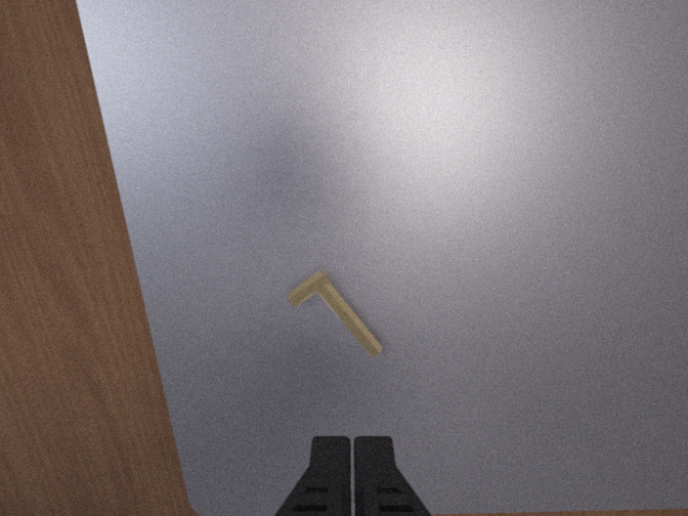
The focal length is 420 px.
Please report the distance between the lens and the hex key near (337,308). Report lengths in meters. Format: JSON
Answer:
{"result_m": 0.187}
Along the viewing direction, how far away is pixel (604,4), in meters? Format: JSON
Answer:
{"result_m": 0.156}
Say whether pixel (379,171) is located less than 0.09 meters from the camera that shot this. Format: JSON
Answer:
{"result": false}
Give the 3D distance separating pixel (670,174) and the hex key near (337,308). Report lengths in meters. Format: JSON
Answer:
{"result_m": 0.146}
How far does pixel (35,422) sit from pixel (604,4), in meters? Format: JSON
Answer:
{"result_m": 0.318}
what depth is pixel (106,323) at
Report lengths in meters. Format: JSON
Answer:
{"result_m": 0.202}
